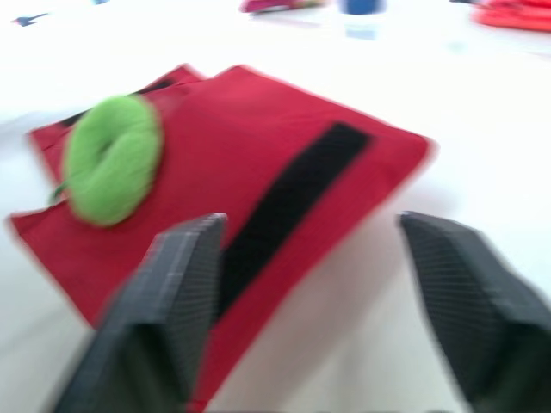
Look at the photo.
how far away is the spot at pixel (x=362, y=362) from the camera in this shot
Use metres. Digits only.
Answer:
0.135
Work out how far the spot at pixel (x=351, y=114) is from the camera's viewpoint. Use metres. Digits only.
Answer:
0.178
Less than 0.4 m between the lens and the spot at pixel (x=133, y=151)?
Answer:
Yes.
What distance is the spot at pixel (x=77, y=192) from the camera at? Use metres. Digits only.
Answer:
0.178
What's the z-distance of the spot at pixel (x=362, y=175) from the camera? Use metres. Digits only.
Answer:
0.151
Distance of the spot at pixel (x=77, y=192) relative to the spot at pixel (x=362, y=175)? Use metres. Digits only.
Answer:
0.146
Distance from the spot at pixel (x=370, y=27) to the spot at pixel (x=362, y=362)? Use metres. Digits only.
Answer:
0.462
